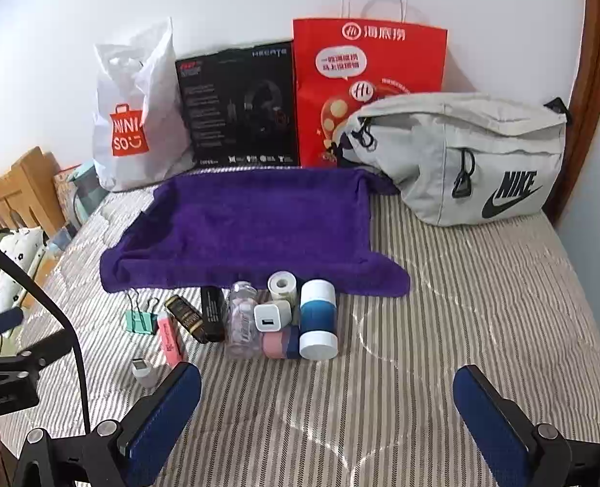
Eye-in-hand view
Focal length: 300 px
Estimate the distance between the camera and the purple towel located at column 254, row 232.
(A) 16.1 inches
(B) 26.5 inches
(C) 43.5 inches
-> (A) 16.1 inches
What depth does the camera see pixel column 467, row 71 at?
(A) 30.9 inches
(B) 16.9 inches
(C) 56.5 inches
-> (B) 16.9 inches
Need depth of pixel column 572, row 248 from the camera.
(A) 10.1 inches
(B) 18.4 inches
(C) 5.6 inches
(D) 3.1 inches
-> (B) 18.4 inches
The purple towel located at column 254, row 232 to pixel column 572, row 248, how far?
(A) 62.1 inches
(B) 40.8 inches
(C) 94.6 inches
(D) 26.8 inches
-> (D) 26.8 inches
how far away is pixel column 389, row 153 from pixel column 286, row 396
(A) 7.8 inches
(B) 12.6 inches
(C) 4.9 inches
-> (B) 12.6 inches
